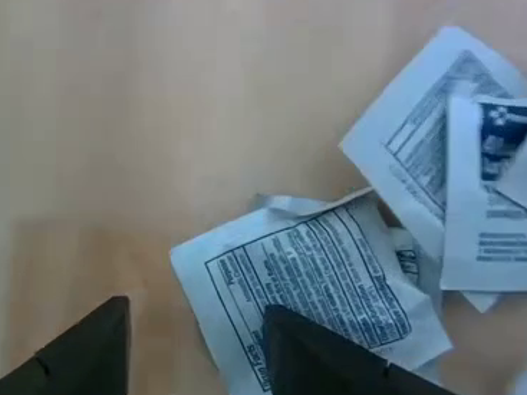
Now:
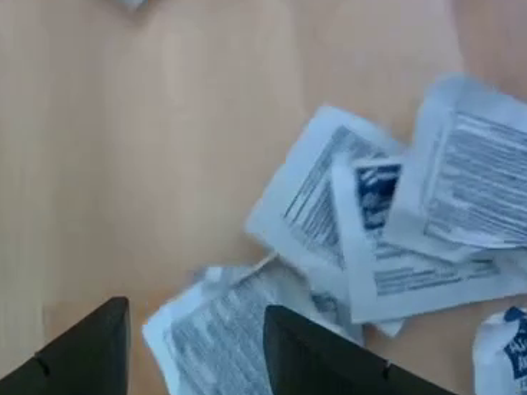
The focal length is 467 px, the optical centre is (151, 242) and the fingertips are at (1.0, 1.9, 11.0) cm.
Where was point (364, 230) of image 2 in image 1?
[479, 179]
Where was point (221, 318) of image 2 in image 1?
[284, 253]
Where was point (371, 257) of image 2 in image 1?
[480, 214]
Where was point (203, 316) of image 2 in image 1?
[263, 247]
